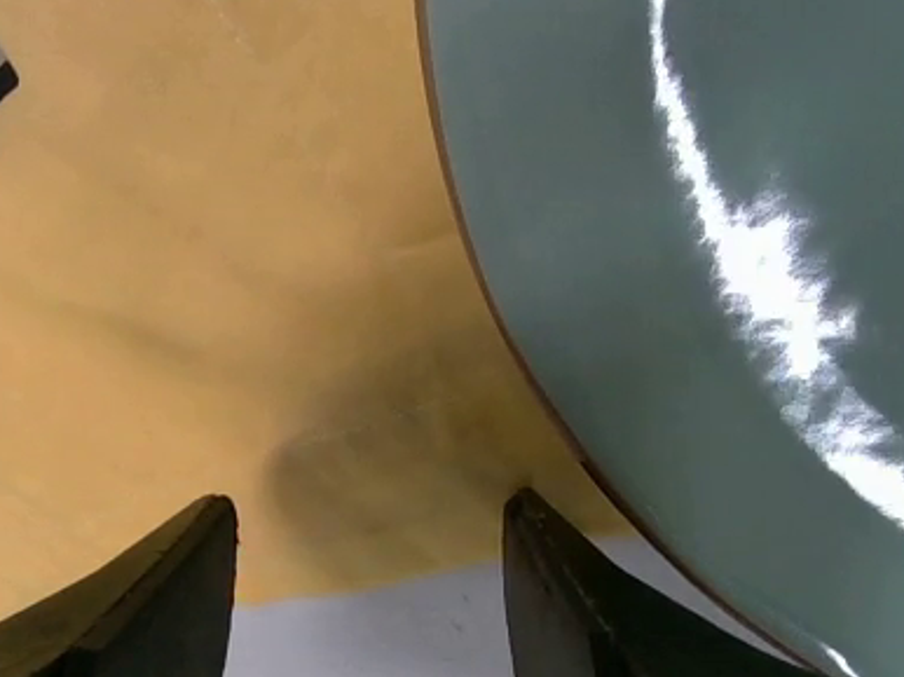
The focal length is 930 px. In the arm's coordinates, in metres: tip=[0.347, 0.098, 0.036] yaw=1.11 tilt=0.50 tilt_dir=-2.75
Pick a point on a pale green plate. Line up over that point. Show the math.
Pale green plate: at (788, 92)
Where the gripper would land: (388, 482)
Error right in the picture ~ 0.050 m
Error up in the picture ~ 0.068 m
Picture right, in the arm's axes = (cos(yaw), sin(yaw)) = (cos(1.11), sin(1.11)) = (0.445, 0.896)
Picture up, in the arm's axes = (-sin(yaw), cos(yaw)) = (-0.896, 0.445)
Move = error right * picture right + error up * picture up = 0.050 * (0.445, 0.896) + 0.068 * (-0.896, 0.445) = (-0.039, 0.075) m
Goal = tip + move = (0.347, 0.098) + (-0.039, 0.075) = (0.308, 0.173) m
Length of the move = sqrt((-0.039)**2 + 0.075**2) = 0.085 m
Lined up before the move (within 0.02 m)? 0.085 >= 0.02, so no
